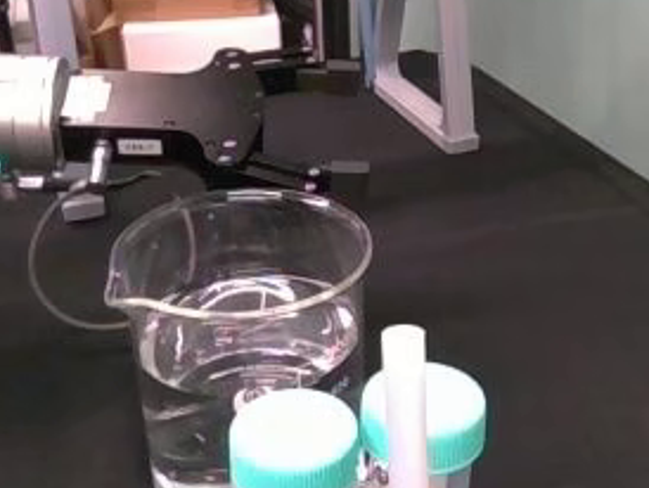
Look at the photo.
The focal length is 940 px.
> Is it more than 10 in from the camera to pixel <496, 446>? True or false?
True
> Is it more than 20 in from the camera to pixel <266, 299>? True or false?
False
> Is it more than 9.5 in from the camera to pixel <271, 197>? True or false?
True
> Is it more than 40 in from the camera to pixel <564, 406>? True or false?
False
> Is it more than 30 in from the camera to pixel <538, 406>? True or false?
False
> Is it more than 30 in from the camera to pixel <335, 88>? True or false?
False
